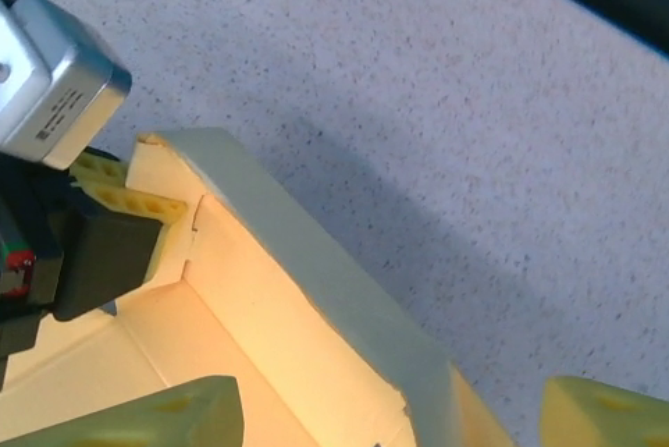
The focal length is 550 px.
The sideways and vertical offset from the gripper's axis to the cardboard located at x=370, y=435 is 0.7 centimetres left and 12.9 centimetres down.
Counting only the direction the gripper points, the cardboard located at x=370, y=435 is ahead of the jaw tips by 10.3 centimetres.
